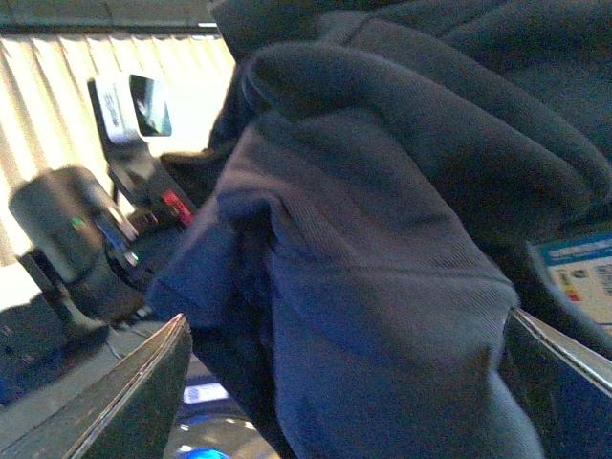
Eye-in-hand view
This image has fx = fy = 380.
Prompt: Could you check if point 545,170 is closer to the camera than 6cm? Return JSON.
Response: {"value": false}

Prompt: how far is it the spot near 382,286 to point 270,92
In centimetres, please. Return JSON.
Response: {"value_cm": 9}

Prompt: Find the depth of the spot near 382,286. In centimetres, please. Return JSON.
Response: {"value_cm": 10}

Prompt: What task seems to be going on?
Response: Handling dark blue cloth

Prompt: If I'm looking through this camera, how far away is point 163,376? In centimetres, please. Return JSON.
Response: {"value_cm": 8}

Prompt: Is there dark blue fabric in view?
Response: Yes, dark blue fabric fills much of the view.

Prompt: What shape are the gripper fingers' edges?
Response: Curved

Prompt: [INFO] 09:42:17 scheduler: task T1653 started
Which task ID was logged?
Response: T1653

